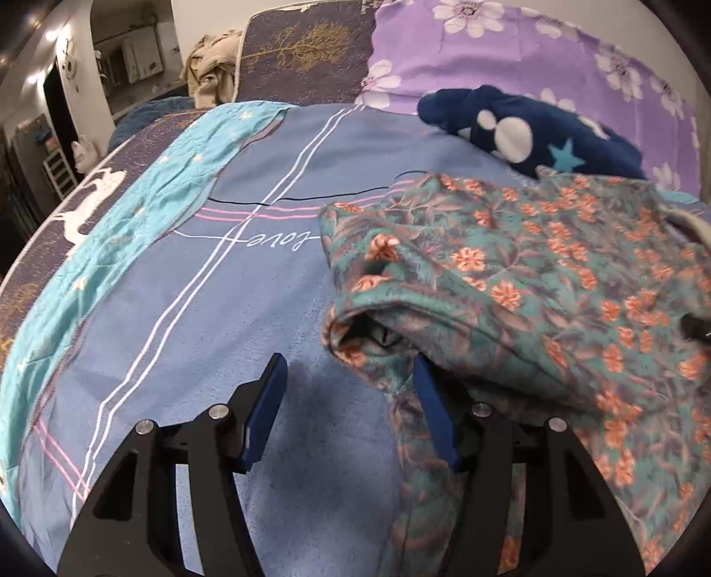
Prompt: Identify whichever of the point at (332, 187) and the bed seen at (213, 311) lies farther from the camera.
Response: The point at (332, 187).

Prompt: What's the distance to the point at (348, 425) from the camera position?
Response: 116mm.

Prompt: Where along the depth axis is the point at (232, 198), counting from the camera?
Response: 328mm.

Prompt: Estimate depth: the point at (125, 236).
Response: 283mm.

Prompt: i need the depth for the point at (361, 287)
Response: 103mm.

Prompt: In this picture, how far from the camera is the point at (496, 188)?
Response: 222mm.

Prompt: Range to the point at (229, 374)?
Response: 151mm.

